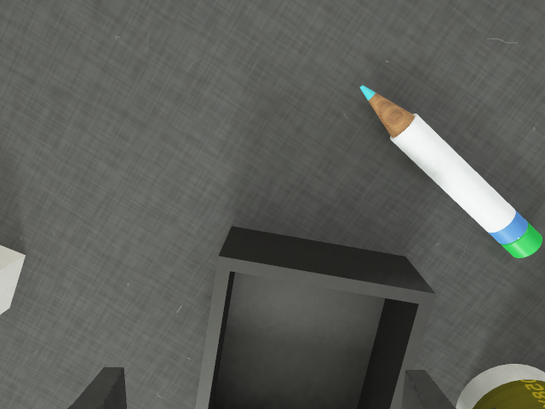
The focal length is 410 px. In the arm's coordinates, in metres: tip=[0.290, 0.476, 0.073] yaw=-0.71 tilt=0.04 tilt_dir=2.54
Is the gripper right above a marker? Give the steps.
Marker: pixel (456, 177)
Where the gripper would land: (274, 253)
Error right in the picture ≈ 0.091 m
Error up in the picture ≈ 0.048 m
Picture right, in the arm's axes = (cos(yaw), sin(yaw)) = (cos(-0.71), sin(-0.71)) = (0.758, -0.652)
Picture up, in the arm's axes = (-sin(yaw), cos(yaw)) = (0.652, 0.758)
Move = error right × picture right + error up × picture up = 0.091 × (0.758, -0.652) + 0.048 × (0.652, 0.758) = (0.100, -0.023) m
Goal = tip + move = (0.290, 0.476) + (0.100, -0.023) = (0.390, 0.453) m
Distance to move = √(0.100² + (-0.023)²) = 0.103 m
Lined up (within 0.02 m)? 0.103 ≥ 0.02, so no
